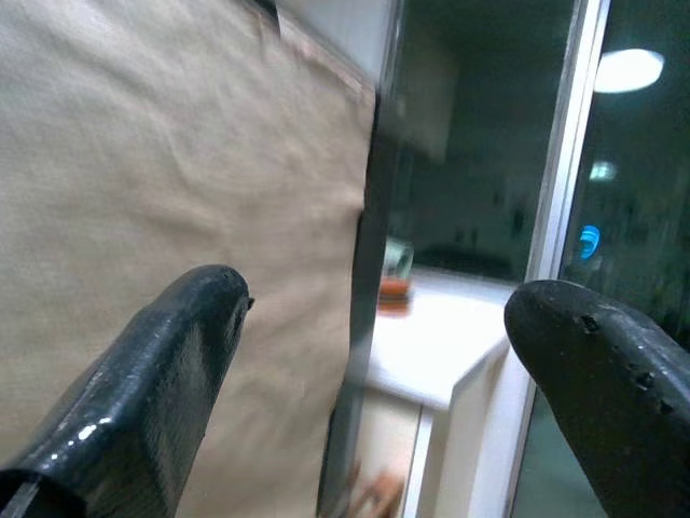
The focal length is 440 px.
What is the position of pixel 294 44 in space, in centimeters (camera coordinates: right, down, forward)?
(-3.2, -14.4, 29.5)

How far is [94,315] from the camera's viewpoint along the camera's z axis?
0.205 metres

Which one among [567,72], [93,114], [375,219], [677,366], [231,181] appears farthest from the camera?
[567,72]

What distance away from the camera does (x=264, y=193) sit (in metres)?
0.291

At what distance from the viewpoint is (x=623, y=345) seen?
0.215 feet

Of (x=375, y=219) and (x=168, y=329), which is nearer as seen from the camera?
(x=168, y=329)

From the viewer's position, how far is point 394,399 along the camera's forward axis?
2.025 feet

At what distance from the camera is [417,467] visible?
0.600 meters

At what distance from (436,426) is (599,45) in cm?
88.1

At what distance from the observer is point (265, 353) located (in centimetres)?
31.0

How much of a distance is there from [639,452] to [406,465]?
60.6 centimetres

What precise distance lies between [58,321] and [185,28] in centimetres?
15.8

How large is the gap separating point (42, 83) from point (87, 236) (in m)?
0.066

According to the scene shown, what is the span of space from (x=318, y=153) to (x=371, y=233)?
126 mm

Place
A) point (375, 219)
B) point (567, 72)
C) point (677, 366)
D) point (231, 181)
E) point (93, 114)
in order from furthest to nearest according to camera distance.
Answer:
point (567, 72)
point (375, 219)
point (231, 181)
point (93, 114)
point (677, 366)

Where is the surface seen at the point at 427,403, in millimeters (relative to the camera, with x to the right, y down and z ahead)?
(117, 202, 590)

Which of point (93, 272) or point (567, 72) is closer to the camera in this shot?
point (93, 272)

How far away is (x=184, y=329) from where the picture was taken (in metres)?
0.068

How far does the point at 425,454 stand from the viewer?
597 millimetres

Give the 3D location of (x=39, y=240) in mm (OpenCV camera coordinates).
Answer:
(-128, -6, 183)

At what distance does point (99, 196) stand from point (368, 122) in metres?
0.251

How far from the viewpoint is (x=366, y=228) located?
425 millimetres

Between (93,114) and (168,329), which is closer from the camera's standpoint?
(168,329)
